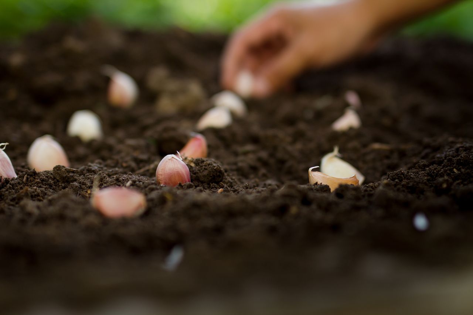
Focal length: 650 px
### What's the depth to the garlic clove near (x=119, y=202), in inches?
Roughly 13.4 inches.

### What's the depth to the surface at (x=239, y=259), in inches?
Roughly 12.2 inches.

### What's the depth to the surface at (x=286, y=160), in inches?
Roughly 16.8 inches.

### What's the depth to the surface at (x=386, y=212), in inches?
Roughly 13.0 inches.

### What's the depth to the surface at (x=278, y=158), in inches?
Roughly 16.9 inches.

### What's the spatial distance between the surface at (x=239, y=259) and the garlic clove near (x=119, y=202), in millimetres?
Best guess: 74 millimetres.

